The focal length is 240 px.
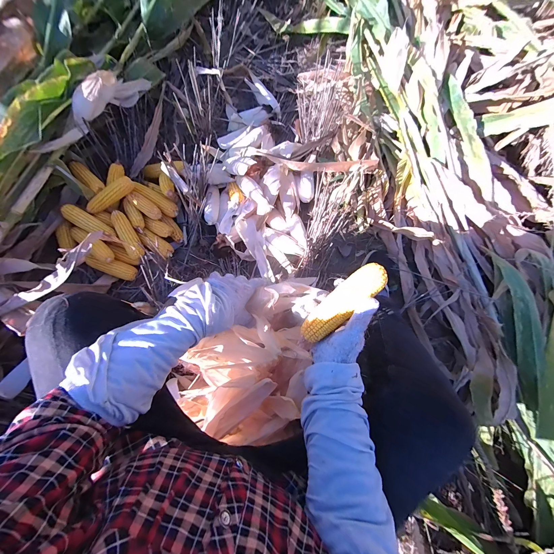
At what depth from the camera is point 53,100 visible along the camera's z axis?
0.658 m

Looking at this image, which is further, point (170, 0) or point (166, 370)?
point (170, 0)

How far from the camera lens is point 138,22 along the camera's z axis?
2.948 ft

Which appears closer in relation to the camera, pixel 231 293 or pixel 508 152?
pixel 231 293

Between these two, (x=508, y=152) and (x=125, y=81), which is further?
(x=508, y=152)

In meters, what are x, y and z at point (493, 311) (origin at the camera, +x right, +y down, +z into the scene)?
(0.630, 0.100, 0.700)

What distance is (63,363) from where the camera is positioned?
34.1 centimetres

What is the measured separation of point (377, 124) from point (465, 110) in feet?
0.904

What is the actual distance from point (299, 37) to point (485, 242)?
1267 mm

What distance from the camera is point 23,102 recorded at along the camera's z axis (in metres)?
0.615

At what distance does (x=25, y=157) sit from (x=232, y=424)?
2.934ft

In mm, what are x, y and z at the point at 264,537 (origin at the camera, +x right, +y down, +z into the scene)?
(-12, 257, 238)

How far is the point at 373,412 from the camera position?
0.453 meters

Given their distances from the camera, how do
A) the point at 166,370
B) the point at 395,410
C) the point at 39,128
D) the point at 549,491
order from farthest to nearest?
1. the point at 39,128
2. the point at 549,491
3. the point at 395,410
4. the point at 166,370

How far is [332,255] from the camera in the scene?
2.817ft

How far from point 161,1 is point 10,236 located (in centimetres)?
97.9

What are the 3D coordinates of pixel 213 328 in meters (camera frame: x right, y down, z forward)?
(-0.109, 0.088, 0.414)

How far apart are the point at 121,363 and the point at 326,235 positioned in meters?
0.705

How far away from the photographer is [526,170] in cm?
86.0

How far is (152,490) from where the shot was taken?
24.8 centimetres

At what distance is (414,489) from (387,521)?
92mm

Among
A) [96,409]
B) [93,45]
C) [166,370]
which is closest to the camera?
[96,409]

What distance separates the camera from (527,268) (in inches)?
27.43
